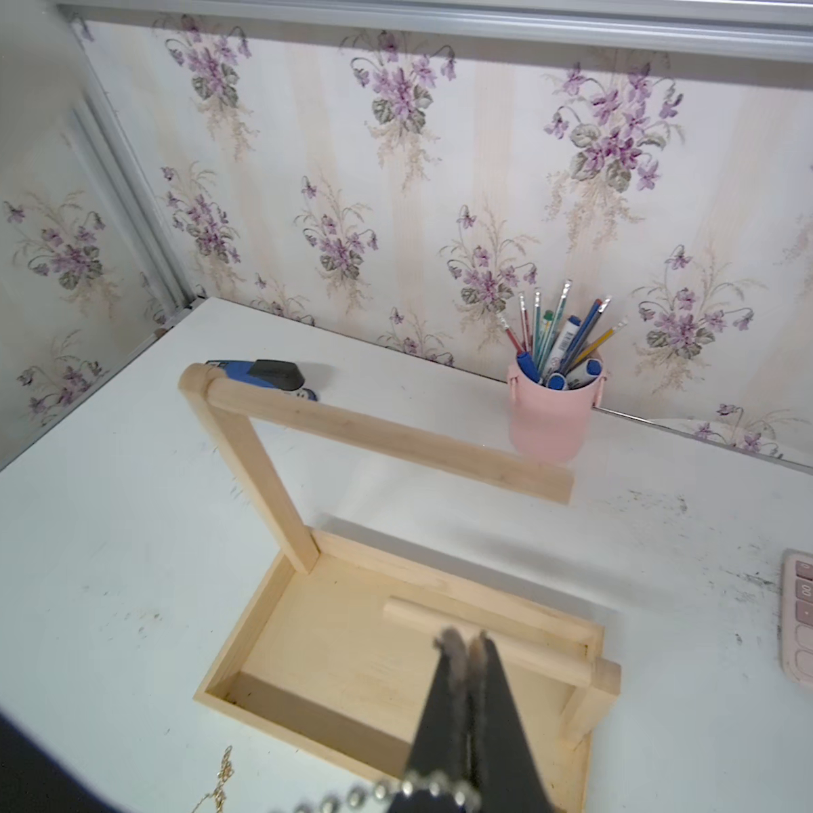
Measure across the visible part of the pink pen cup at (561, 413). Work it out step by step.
Actual size ≈ 8.5 cm
Edge pixels: (511, 412), (589, 415)
Size in the image = √((589 - 511)² + (415 - 412)²) = 78 px
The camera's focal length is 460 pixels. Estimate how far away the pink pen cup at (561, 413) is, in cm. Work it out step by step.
Distance from the camera = focal length × actual size / size in the image = 460 × 8.5 / 78 = 50.1 cm
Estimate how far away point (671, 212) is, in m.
0.447
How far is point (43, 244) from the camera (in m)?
0.591
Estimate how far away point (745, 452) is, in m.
0.586
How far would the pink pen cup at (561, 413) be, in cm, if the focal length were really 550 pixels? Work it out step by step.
Distance from the camera = focal length × actual size / size in the image = 550 × 8.5 / 78 = 59.9 cm
